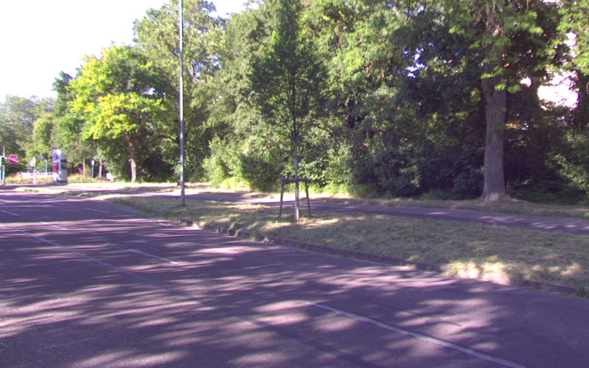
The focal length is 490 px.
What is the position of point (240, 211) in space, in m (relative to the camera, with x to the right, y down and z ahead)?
(-1.88, 0.93, 17.81)

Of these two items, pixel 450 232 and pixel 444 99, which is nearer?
pixel 450 232

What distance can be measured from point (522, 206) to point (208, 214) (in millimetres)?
10340

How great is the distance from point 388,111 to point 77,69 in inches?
1585

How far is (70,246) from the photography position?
35.9 ft

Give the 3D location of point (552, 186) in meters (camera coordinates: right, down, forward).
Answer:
(10.02, 0.11, 18.29)

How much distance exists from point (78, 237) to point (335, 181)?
14815 millimetres

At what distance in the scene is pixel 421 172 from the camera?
20044 millimetres

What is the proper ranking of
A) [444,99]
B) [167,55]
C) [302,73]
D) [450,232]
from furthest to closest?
[167,55] → [444,99] → [302,73] → [450,232]

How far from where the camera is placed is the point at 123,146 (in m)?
54.5

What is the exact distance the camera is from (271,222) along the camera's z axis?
13955 mm

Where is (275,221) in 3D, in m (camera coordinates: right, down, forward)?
(-0.51, 1.02, 14.19)

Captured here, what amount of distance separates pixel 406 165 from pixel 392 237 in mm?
11445

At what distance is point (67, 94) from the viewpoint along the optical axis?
48894mm

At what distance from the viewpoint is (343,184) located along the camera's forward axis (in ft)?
79.1

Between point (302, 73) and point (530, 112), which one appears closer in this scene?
point (302, 73)

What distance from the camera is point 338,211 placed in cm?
1697

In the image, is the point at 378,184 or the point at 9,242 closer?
the point at 9,242

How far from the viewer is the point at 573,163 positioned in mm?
17264

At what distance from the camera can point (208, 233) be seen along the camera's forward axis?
14.5 metres

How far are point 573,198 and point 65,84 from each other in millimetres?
46453

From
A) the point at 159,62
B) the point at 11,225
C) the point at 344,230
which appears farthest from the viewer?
the point at 159,62

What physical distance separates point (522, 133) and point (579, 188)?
5.18 m
